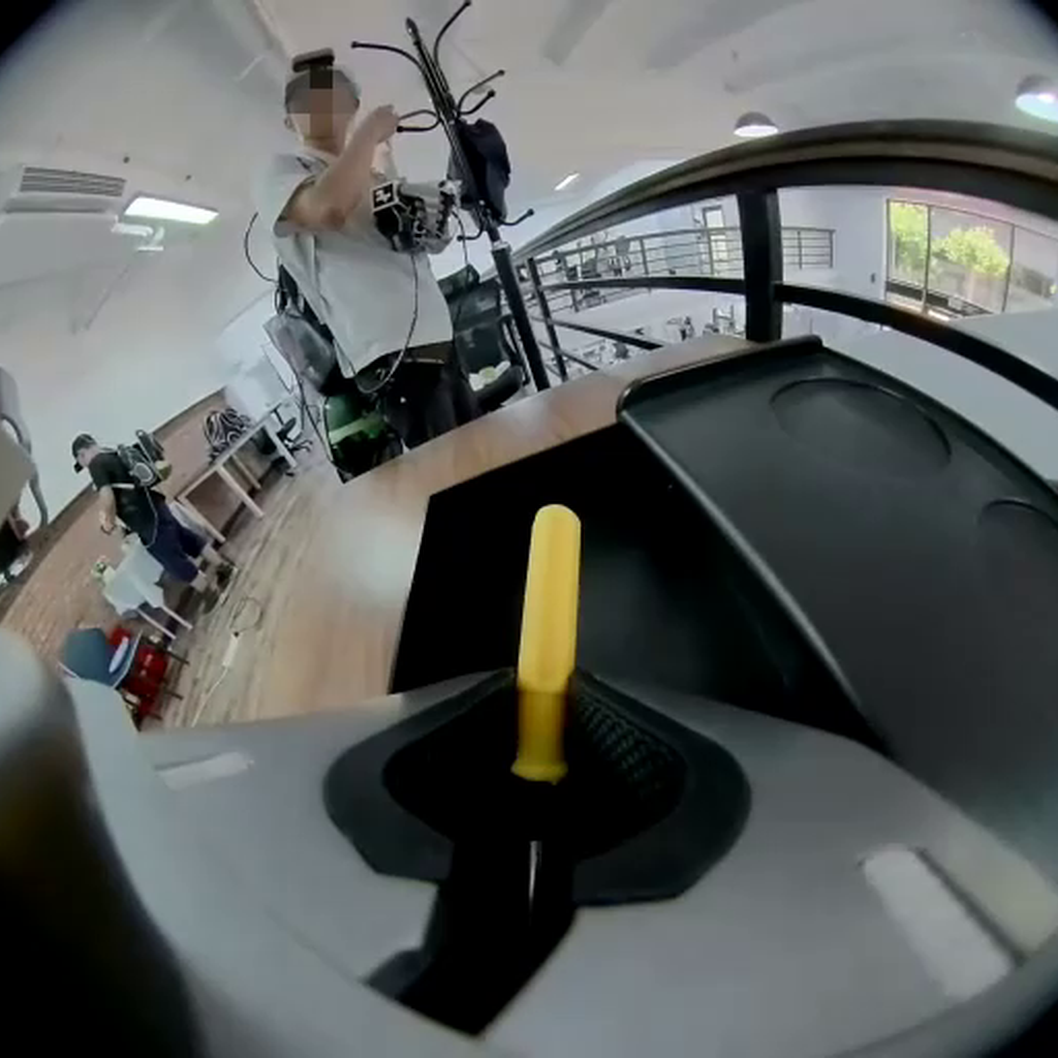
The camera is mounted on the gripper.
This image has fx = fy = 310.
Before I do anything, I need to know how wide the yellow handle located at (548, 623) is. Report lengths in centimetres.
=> 1.9 centimetres
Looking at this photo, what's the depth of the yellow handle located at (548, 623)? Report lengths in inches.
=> 4.0 inches
